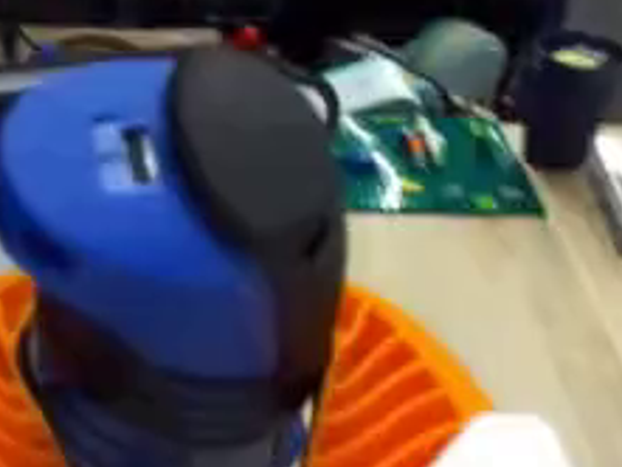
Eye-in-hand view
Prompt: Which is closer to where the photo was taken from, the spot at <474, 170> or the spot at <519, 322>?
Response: The spot at <519, 322>.

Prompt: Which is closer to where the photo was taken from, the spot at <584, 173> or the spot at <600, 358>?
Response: The spot at <600, 358>.

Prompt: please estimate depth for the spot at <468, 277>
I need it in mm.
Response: 885 millimeters.

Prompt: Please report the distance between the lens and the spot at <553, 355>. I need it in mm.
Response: 815 millimeters.

